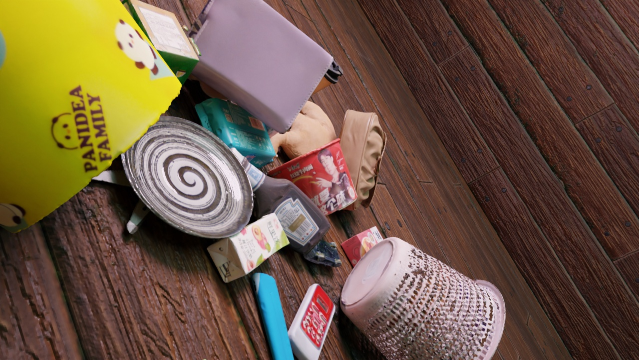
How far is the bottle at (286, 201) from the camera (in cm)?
68.8
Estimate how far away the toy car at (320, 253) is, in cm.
77.0
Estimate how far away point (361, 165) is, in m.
0.90
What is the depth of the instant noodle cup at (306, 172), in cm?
78.7
